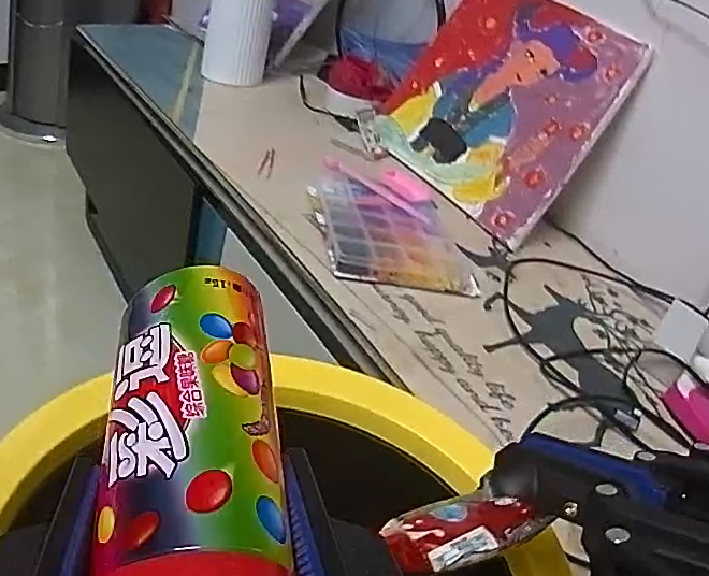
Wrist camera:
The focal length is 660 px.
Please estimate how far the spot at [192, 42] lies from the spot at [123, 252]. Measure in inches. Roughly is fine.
17 in
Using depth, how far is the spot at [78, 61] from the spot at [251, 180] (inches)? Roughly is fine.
25 in
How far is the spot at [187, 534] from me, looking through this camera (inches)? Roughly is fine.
3 in
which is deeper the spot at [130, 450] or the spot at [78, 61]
the spot at [78, 61]
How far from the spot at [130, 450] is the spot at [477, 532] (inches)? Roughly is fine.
5 in
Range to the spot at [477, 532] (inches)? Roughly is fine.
8 in
